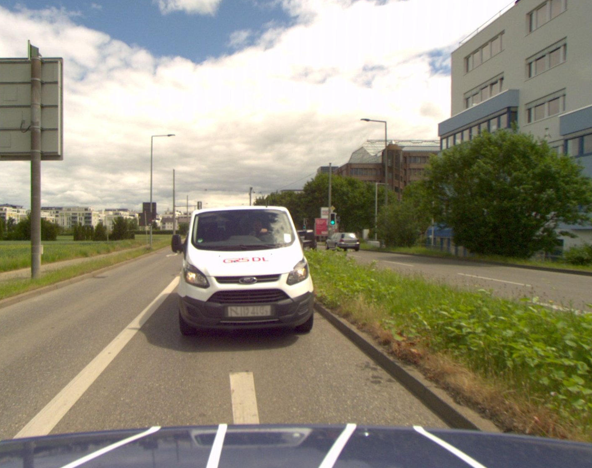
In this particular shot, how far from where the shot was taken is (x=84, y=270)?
495 inches

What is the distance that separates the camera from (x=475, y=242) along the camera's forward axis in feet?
70.9

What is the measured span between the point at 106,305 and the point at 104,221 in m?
64.8

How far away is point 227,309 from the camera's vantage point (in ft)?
16.3

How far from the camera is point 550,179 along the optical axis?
17415 millimetres

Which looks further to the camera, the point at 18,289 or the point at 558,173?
the point at 558,173

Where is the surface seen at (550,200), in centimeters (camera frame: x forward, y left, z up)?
(1698, -949, 129)

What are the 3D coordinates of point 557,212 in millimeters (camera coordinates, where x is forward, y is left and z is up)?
(17636, -10112, 848)

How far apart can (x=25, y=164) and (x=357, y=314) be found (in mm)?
11758

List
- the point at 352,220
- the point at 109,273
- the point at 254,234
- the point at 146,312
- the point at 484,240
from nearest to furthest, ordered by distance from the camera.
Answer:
1. the point at 254,234
2. the point at 146,312
3. the point at 109,273
4. the point at 484,240
5. the point at 352,220

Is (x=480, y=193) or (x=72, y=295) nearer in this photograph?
(x=72, y=295)

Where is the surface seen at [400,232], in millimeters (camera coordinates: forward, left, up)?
(28654, -6843, 100)

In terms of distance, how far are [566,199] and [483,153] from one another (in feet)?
11.4

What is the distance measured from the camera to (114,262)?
1621 centimetres

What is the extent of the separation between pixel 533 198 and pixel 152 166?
26.5 metres

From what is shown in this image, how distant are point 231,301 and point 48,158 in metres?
10.7

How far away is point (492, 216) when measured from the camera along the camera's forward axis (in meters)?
17.9

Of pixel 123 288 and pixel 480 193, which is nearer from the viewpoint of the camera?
pixel 123 288

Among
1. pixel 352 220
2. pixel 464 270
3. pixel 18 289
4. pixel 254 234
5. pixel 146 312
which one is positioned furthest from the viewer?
pixel 352 220

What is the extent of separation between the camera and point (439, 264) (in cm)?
1901

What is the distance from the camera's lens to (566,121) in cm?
3063

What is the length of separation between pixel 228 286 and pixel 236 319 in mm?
423

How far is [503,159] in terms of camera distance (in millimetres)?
20726
